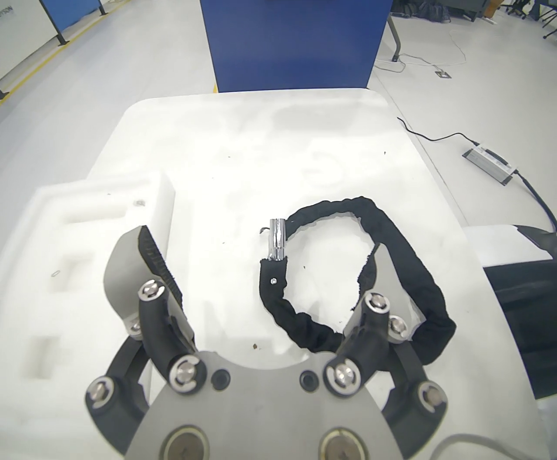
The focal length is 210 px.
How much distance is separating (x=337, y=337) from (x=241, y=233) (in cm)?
17.1

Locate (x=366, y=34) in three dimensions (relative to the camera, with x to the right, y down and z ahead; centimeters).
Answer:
(22.4, -44.6, 43.5)

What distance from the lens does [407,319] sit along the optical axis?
0.080 metres

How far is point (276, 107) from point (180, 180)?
27.1 cm

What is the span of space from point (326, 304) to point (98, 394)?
0.703 ft

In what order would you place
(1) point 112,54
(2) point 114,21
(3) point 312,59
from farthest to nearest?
1. (2) point 114,21
2. (1) point 112,54
3. (3) point 312,59

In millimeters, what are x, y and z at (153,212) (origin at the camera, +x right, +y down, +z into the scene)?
(-147, -28, 269)

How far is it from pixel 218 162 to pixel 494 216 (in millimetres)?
1420

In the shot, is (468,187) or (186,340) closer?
(186,340)

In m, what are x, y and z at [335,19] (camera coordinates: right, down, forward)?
(0.149, -0.458, 0.414)

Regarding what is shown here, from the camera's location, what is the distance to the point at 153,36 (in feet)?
7.755

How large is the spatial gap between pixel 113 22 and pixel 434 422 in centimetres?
499.2

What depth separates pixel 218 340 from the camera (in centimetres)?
21.9

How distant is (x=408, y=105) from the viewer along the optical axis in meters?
1.513

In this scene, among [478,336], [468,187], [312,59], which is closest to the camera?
[478,336]

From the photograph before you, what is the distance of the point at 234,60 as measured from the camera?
0.489m

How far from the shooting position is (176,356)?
2.63 inches

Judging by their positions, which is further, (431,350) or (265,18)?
(265,18)

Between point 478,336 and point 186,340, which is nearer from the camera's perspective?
point 186,340

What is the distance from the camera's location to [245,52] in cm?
47.2

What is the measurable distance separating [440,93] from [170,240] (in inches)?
93.07

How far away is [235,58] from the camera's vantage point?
0.486 metres

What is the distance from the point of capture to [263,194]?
325 millimetres
